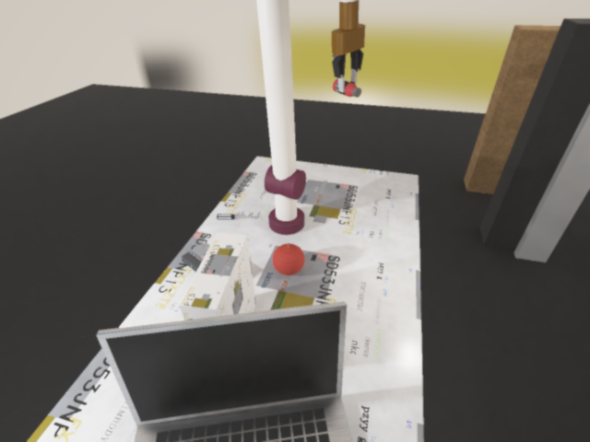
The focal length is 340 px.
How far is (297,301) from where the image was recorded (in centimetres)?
74.9

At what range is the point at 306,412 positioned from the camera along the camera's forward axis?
551 millimetres

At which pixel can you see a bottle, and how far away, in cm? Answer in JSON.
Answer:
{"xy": [348, 88], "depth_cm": 110.4}

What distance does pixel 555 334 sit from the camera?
1755 mm

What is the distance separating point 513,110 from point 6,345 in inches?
134.28

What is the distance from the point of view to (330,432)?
0.528m

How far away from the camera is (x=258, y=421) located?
54.1 centimetres

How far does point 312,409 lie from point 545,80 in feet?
6.706

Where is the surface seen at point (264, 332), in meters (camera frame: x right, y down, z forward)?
(-0.043, 0.157, 0.478)

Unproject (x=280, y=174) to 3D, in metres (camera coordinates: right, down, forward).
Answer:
(-0.035, -0.115, 0.838)

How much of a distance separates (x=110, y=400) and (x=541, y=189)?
2314 millimetres

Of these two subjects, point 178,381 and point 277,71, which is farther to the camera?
point 277,71

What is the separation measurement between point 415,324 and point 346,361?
6.73 inches

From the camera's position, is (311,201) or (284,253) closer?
(284,253)

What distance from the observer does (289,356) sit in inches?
20.05

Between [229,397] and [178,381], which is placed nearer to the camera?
[178,381]

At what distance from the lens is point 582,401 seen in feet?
4.875

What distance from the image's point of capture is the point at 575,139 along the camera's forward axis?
5.669 feet
